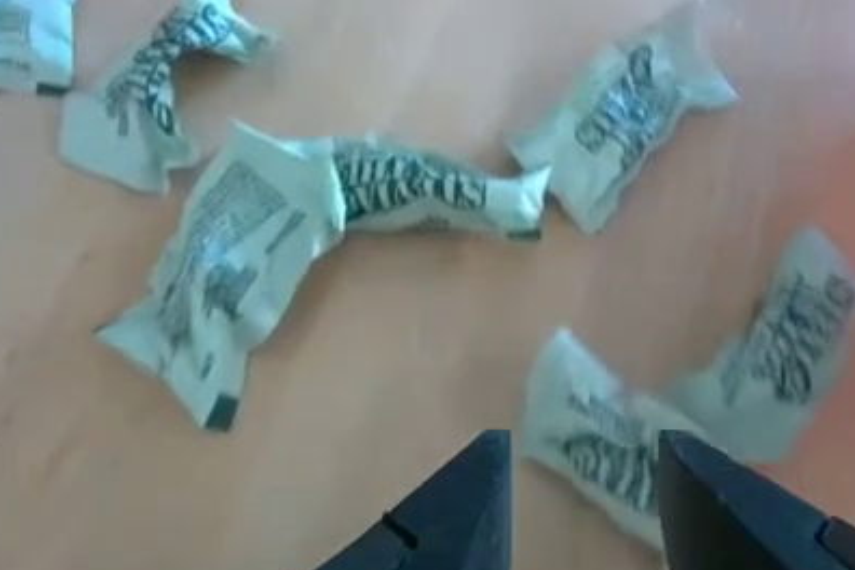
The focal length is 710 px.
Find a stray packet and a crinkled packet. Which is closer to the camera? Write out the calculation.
Stray packet: at (750, 398), depth ≈ 13.8 cm
Crinkled packet: at (655, 78), depth ≈ 16.1 cm
Comparison: 13.8 < 16.1
Closer: stray packet
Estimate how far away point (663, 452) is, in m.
0.11
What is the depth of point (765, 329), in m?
0.14
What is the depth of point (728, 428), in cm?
13.8
